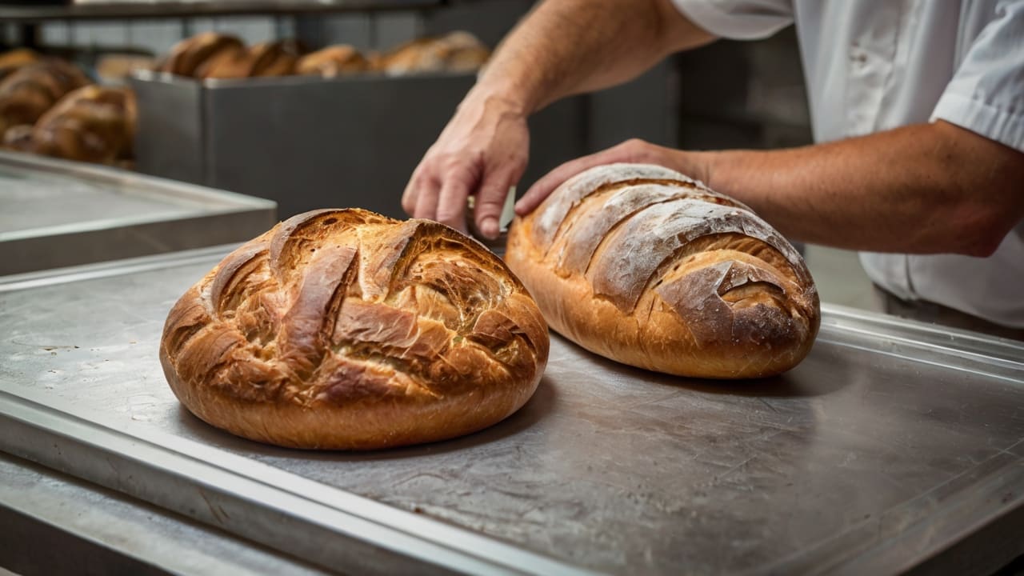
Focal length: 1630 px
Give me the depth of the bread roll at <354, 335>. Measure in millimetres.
Around 1052 millimetres
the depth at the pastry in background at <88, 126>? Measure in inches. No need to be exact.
Around 88 inches
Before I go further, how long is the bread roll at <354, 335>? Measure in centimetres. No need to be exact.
Around 25 centimetres
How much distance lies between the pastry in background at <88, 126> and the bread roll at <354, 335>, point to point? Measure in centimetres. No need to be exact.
Around 131 centimetres
